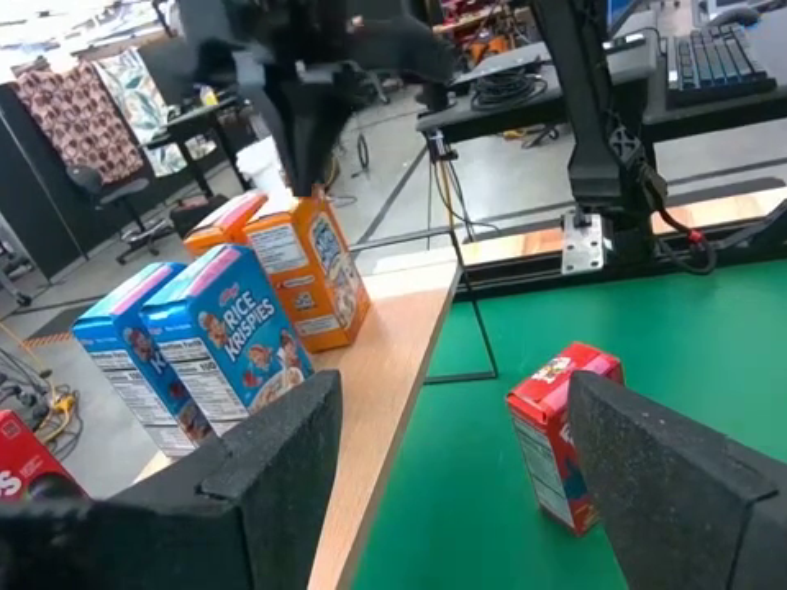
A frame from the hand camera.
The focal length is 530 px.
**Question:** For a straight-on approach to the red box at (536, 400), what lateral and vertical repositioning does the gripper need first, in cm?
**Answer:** right by 7.3 centimeters / down by 12.4 centimeters

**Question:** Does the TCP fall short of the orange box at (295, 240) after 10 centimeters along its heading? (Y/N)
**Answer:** Y

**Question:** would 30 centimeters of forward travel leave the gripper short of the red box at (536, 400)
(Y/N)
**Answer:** N

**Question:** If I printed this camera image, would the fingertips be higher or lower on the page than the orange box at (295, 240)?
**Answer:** lower

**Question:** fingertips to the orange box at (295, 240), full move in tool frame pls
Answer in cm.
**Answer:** left by 9.5 centimeters / down by 3.8 centimeters / forward by 29.2 centimeters

